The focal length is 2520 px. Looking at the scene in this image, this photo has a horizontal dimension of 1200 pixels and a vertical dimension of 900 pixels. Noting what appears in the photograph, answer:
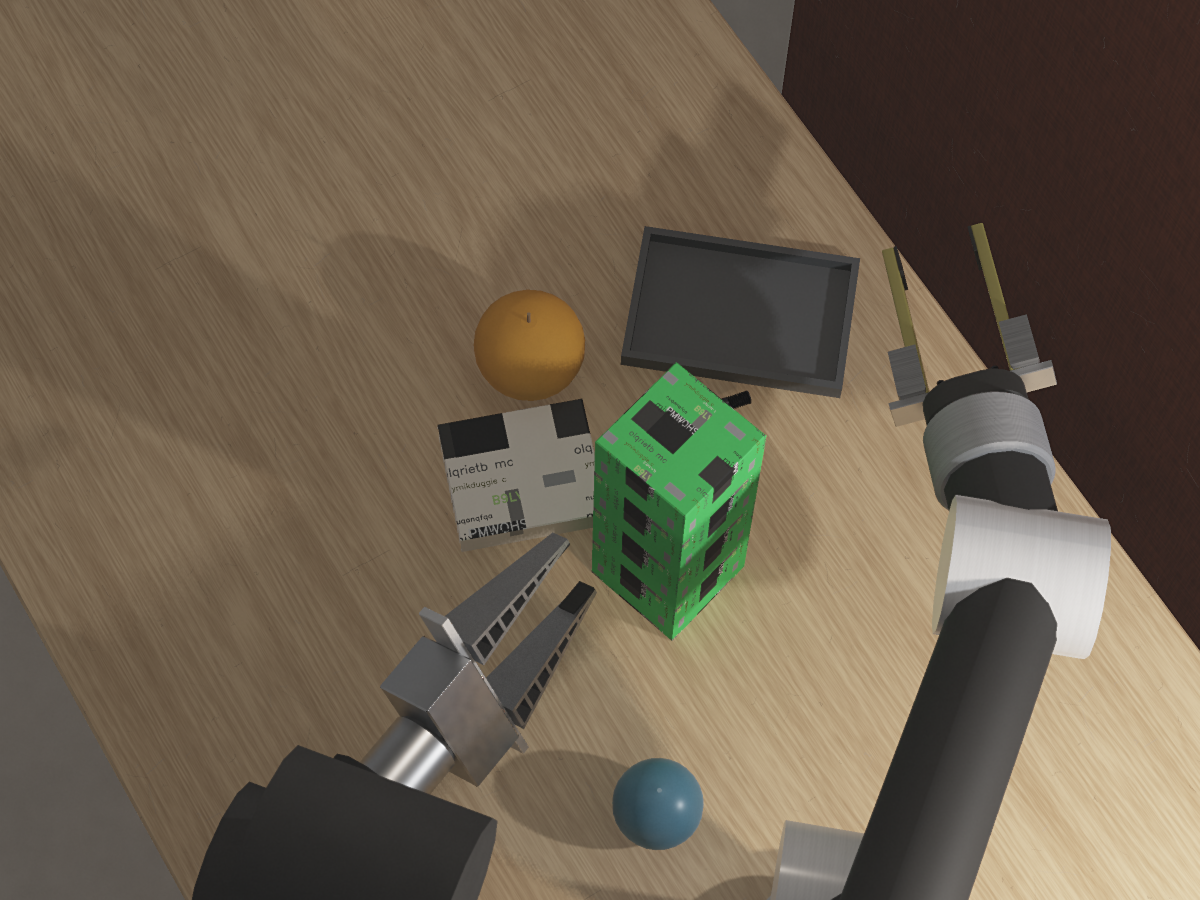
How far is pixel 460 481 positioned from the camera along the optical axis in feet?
5.455

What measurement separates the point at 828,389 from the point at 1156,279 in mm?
587

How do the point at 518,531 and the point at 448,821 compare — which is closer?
the point at 448,821

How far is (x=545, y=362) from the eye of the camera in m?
1.658

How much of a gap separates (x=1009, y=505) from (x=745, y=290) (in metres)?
0.333

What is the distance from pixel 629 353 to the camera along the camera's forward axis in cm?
171.2

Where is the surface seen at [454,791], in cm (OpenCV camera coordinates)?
(-9.2, 21.6, 159.5)

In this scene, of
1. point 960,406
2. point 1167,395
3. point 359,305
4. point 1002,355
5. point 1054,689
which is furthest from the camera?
point 1002,355

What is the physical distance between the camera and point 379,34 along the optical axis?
1.834 m

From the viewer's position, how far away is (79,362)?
171.9 cm

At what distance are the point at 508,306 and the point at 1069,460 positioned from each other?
3.368 feet

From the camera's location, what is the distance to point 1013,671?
1410mm

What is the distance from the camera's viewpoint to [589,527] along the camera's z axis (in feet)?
5.478

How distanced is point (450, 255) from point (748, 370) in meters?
0.226

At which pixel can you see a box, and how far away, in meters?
(674, 500), 1.458 meters

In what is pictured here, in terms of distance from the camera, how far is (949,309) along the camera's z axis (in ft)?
8.608

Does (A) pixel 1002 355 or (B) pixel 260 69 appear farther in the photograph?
(A) pixel 1002 355

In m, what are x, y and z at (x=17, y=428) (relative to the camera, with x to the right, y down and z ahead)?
(-0.392, -0.014, 1.697)
